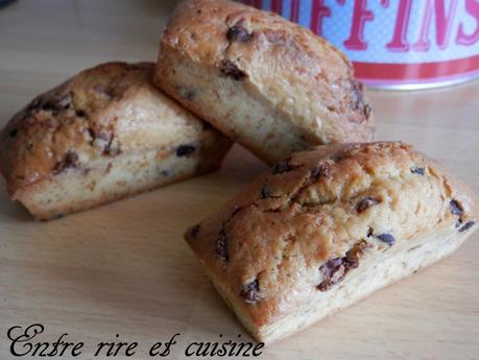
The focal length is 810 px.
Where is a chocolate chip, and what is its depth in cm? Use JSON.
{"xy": [340, 266], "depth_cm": 20.6}
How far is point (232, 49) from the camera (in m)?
0.241
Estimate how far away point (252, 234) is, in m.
0.213
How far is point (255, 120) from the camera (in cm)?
25.2
